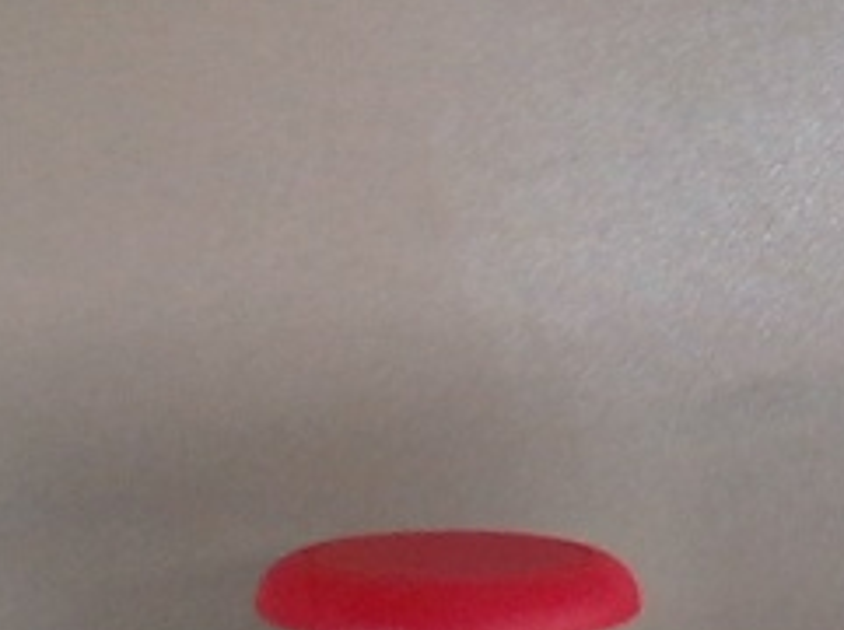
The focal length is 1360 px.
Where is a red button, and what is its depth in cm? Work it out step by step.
Pixel: (436, 617)
Edges: (264, 617), (632, 617)
Size in pixels = 632 - 264 = 368 px
Real size ≈ 3.9 cm
Distance = focal length × real size / size in pixels = 1360 × 3.9 / 368 = 14.4 cm
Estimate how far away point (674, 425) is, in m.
0.220
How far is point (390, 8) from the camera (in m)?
0.210
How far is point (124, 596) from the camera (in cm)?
22.1
